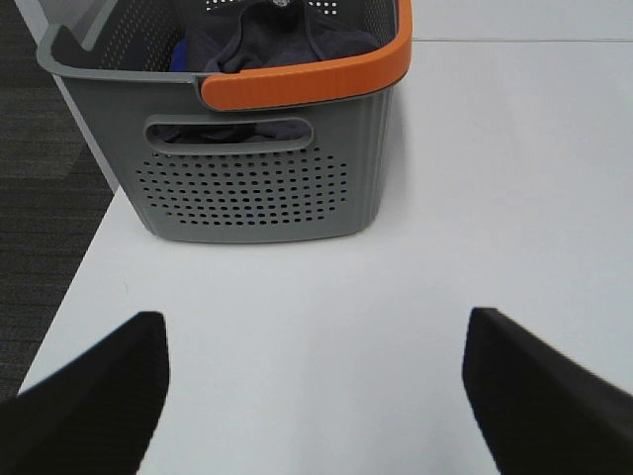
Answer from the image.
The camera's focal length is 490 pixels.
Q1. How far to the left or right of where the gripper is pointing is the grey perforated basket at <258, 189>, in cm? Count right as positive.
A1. -4.1

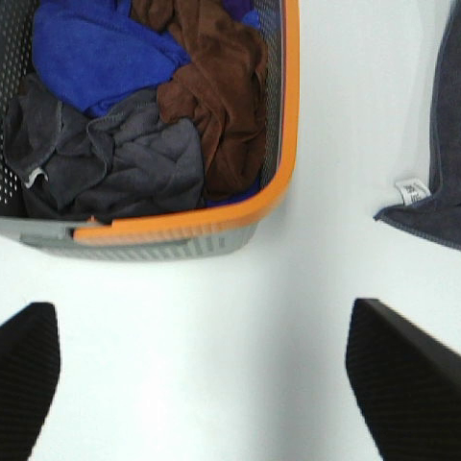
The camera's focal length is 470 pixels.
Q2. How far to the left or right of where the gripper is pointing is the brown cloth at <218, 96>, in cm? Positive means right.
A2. 2.0

